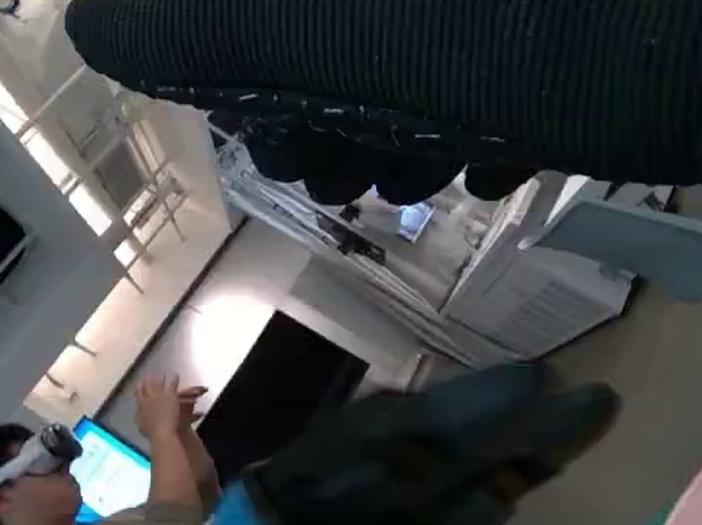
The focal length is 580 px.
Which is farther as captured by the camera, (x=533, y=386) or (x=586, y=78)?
(x=533, y=386)

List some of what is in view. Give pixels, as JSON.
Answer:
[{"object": "bright blue screen", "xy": [112, 467]}, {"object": "person", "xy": [68, 521]}]

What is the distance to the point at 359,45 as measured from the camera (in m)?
0.091

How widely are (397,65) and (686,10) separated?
3.9 cm

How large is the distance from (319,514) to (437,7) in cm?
12.5

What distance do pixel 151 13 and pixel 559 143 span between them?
0.071 m

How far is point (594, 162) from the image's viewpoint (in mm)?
89

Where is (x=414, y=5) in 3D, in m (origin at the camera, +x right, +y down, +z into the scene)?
(0.010, -0.039, 0.088)

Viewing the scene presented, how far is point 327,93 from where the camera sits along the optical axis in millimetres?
97

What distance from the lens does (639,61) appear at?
0.259 feet

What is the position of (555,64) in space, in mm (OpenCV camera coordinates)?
(29, -29, 84)

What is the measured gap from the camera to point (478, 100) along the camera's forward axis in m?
0.090

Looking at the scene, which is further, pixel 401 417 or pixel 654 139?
pixel 401 417

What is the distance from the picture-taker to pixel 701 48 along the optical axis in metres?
0.075

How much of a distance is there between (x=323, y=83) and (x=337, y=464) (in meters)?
0.102

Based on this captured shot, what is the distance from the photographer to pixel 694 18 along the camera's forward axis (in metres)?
0.074

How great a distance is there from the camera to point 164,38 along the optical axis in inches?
3.89

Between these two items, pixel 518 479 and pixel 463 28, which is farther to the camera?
pixel 518 479
